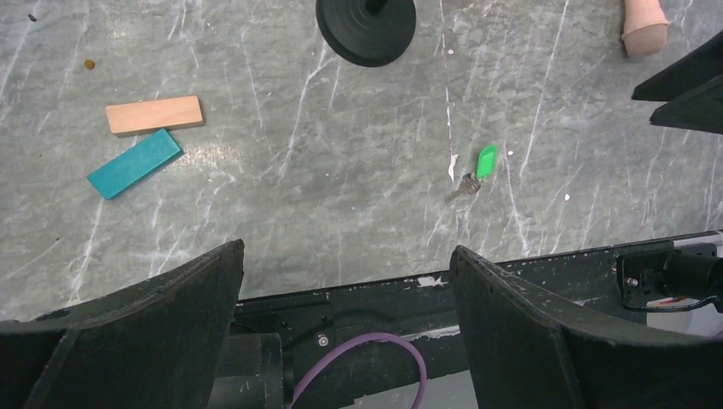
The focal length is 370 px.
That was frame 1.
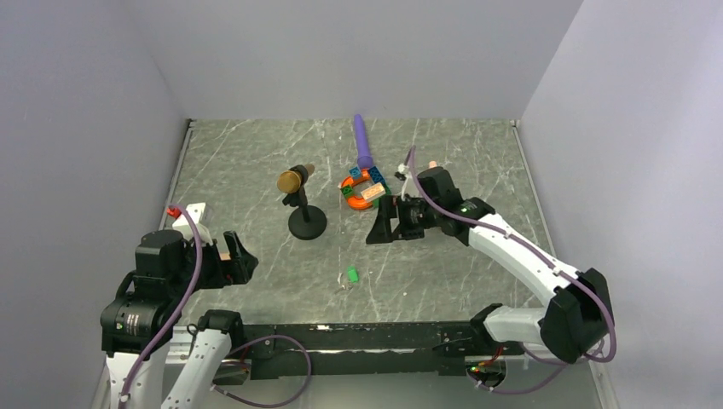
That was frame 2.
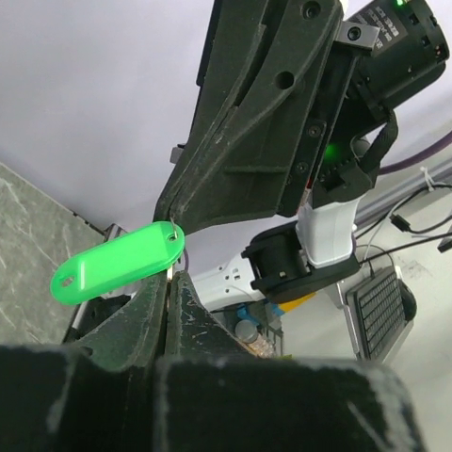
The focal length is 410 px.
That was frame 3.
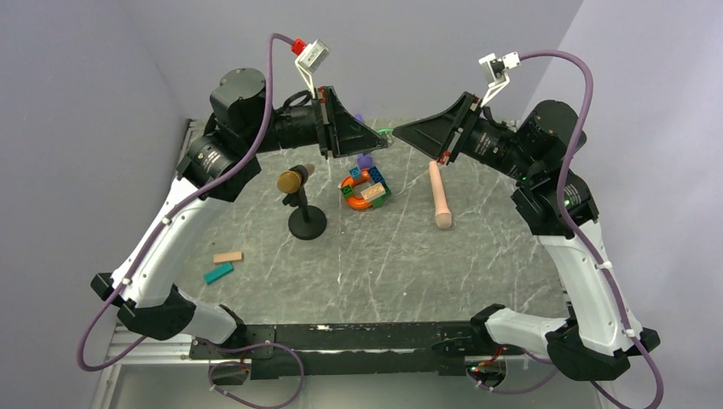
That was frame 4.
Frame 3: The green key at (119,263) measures 1.6 cm across.
